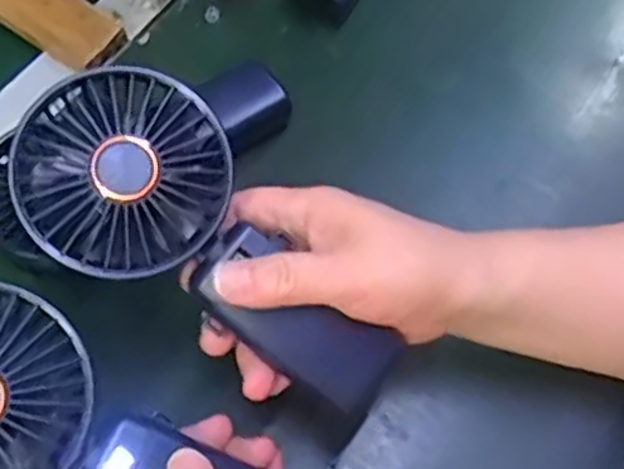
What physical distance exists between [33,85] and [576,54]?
0.355 metres

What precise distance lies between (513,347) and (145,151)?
0.190 metres

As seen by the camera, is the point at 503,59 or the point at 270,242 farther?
the point at 503,59

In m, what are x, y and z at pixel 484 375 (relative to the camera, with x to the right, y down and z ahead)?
(0.091, 0.074, 0.398)

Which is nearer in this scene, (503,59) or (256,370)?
(256,370)

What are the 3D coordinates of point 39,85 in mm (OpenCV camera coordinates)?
(-170, -94, 478)

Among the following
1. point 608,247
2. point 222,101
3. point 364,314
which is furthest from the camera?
point 222,101

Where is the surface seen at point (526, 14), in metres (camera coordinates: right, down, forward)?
(0.147, -0.151, 0.507)

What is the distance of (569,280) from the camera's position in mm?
346

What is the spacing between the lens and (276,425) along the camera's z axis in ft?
1.280

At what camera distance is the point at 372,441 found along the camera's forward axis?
1.293 feet

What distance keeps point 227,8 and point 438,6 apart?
0.146 meters

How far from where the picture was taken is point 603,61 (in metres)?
0.502

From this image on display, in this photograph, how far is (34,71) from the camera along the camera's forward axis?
47.8 cm

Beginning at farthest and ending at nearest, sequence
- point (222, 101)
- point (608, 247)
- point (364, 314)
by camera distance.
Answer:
point (222, 101), point (608, 247), point (364, 314)

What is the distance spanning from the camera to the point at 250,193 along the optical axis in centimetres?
34.2

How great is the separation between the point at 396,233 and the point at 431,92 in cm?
21.1

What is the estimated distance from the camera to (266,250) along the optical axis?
324 mm

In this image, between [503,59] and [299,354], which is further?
[503,59]

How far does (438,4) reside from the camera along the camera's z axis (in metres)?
0.509

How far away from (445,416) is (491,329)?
75 millimetres

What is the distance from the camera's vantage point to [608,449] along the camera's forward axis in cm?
38.5

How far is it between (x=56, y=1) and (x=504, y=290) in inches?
13.72
